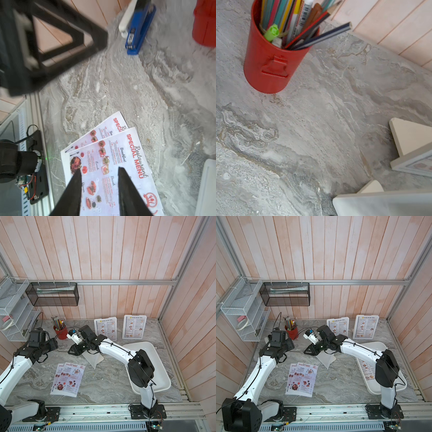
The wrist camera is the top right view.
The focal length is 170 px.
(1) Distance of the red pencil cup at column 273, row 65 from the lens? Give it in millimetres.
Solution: It's roughly 239 millimetres from the lens.
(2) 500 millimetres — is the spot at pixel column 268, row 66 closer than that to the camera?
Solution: yes
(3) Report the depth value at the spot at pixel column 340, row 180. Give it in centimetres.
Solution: Looks like 32.9 centimetres.
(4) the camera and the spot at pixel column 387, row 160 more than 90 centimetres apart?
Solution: no
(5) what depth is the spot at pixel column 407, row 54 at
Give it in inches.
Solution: I'd say 22.2 inches.
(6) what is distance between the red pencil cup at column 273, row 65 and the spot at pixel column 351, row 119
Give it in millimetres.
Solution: My estimate is 207 millimetres.
